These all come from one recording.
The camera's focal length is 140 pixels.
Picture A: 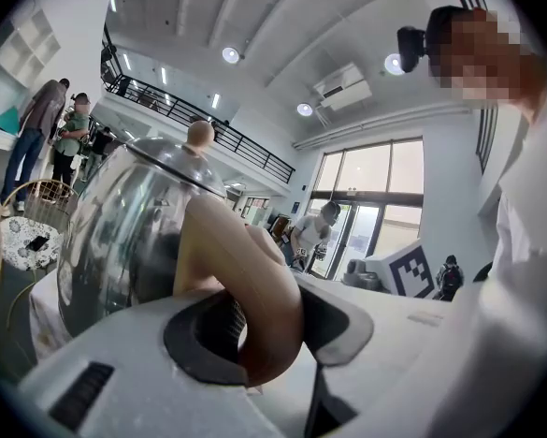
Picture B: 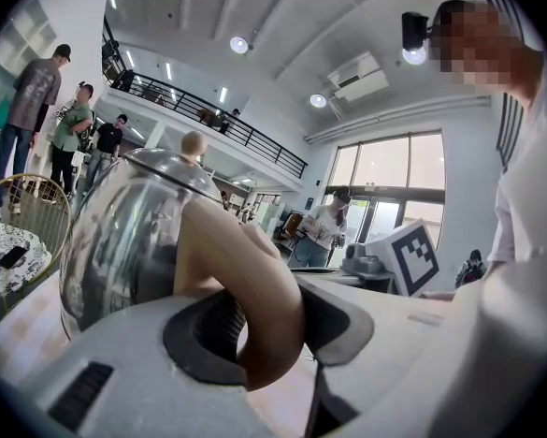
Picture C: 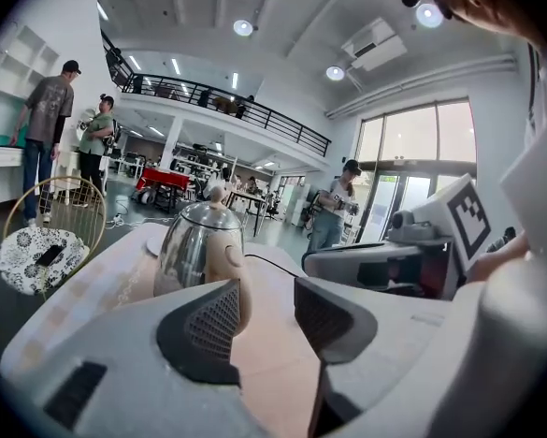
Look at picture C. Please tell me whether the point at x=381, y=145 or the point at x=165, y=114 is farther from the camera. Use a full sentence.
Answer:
Ranking the point at x=381, y=145 and the point at x=165, y=114 by depth, the farther comes out as the point at x=381, y=145.
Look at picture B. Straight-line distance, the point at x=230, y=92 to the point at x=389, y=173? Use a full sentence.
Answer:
Taking depth into account, the point at x=230, y=92 and the point at x=389, y=173 are 17.9 feet apart.
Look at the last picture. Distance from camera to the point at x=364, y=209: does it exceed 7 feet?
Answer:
Yes
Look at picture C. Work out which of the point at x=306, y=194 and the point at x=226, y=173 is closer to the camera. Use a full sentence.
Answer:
In the depth comparison of the point at x=306, y=194 and the point at x=226, y=173, the closer one is the point at x=226, y=173.
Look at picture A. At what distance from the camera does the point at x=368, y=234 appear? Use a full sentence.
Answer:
The range from the camera to the point at x=368, y=234 is 10.8 feet.
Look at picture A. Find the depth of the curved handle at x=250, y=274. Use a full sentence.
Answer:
From the look of it, the curved handle at x=250, y=274 is 0.3 feet from the camera.
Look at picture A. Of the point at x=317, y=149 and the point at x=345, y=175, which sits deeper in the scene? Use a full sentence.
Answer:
Between the point at x=317, y=149 and the point at x=345, y=175, the greater distance from the camera belongs to the point at x=317, y=149.
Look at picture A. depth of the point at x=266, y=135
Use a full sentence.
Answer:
The camera sees the point at x=266, y=135 at a depth of 15.7 feet.
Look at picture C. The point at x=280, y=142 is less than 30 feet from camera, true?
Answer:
Yes
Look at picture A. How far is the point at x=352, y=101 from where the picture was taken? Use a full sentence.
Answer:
The point at x=352, y=101 has a depth from the camera of 9.7 feet.
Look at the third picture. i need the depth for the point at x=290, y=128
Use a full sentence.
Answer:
From the lens, the point at x=290, y=128 is about 13.8 feet away.
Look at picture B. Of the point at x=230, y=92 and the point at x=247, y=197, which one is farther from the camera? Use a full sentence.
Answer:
Comparing how far the point at x=247, y=197 and the point at x=230, y=92 are from the camera, the farther is the point at x=247, y=197.
